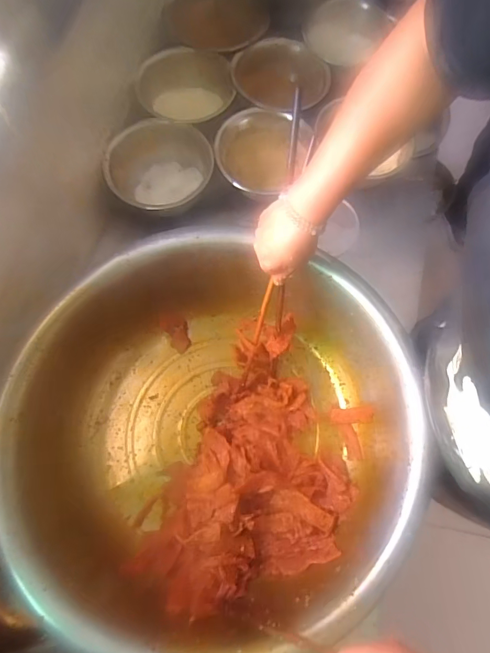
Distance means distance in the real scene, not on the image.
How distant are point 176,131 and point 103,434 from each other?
56.0 centimetres

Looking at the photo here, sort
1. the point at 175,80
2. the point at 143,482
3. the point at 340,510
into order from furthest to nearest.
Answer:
the point at 175,80, the point at 143,482, the point at 340,510

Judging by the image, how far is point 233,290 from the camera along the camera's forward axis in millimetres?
703

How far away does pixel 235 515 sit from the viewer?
57.9cm

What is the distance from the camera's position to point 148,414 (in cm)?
69.3

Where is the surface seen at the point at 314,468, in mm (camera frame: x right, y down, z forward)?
(112, 224, 629)

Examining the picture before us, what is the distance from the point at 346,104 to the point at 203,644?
611 mm

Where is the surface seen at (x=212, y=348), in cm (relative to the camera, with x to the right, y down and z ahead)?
(-5.3, 3.9, 71.7)

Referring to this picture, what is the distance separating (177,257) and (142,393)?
0.242m

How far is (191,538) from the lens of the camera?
56.9cm

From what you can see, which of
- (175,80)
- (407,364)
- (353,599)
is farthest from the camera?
(175,80)

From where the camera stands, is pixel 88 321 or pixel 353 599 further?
pixel 88 321

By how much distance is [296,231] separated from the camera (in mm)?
468

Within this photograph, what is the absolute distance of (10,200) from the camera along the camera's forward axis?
610mm

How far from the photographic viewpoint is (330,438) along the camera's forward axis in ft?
2.193

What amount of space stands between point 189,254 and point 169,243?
0.033m

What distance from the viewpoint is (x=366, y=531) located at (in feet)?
1.720

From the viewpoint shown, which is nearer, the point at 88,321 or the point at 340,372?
the point at 88,321

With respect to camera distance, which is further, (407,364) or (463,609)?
(463,609)

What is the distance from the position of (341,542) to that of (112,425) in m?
0.400

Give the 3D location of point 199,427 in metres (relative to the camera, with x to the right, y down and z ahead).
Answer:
(-0.070, 0.165, 0.666)

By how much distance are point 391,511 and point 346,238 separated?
0.492 m

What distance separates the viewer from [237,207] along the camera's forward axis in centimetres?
84.4
